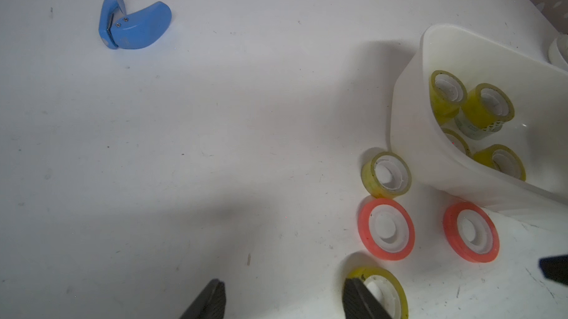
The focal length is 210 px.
Suppose wrapping paper unrolled sideways across the frame reached the yellow tape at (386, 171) first and the blue cutter second. Which edge, right or left, did it start at? Answer in JSON.
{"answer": "right"}

A list of the two items meant to run from left to right was accidentally written right to left. Which item heads that mistaken list, the blue cutter or the yellow tape? Answer in JSON.
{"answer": "the yellow tape"}

After spinning the image half a turn, is the yellow roll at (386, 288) on the right-hand side? Answer in JSON.
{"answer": "no"}

When handing tools across in bottom-to-top image order, which of the yellow roll or the blue cutter passes over last? Answer in JSON.
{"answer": "the blue cutter"}

Would it be wrong to say the gripper is to the right of the yellow roll in the wrist camera image? Answer in JSON.
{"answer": "yes"}

